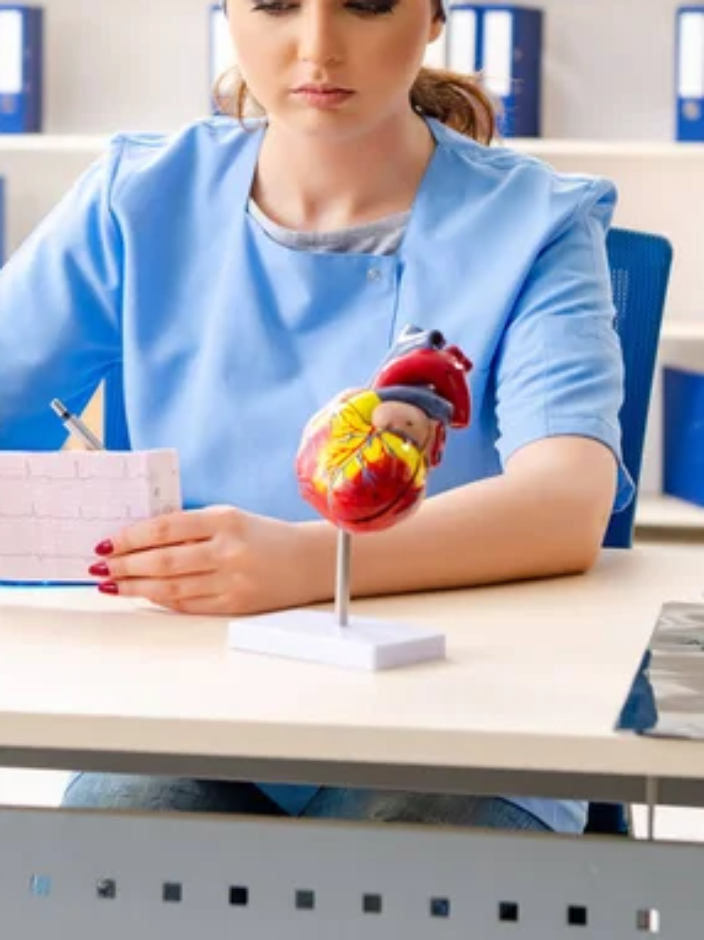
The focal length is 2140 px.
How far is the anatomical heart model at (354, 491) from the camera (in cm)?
124.2
